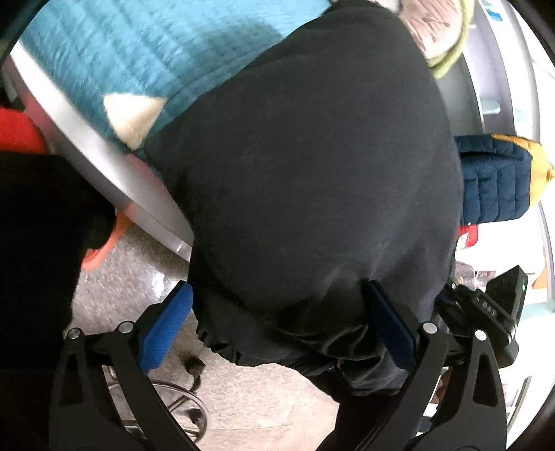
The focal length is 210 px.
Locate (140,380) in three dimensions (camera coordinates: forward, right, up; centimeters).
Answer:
(4.4, -4.4, -5.0)

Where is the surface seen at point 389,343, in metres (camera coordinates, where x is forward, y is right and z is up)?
(0.075, 0.050, -0.054)

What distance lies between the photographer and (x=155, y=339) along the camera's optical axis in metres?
0.067

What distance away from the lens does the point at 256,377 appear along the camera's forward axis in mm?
550

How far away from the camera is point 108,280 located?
0.341 meters

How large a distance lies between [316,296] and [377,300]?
30 mm

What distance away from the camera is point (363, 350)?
0.309 feet

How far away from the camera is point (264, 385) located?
572mm

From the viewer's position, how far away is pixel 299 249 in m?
0.094

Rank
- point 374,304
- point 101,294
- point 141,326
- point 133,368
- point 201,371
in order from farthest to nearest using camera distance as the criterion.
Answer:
point 201,371 > point 101,294 > point 374,304 > point 141,326 > point 133,368

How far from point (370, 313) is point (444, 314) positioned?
0.213 m

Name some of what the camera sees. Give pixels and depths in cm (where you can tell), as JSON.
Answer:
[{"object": "speckled floor", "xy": [146, 271], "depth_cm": 40.4}, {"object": "large dark garment", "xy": [312, 173]}]

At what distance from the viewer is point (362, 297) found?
101 mm

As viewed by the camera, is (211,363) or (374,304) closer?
(374,304)

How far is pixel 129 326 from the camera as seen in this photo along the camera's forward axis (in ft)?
0.221

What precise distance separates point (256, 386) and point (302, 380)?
25.1cm

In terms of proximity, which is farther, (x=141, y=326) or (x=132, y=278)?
(x=132, y=278)
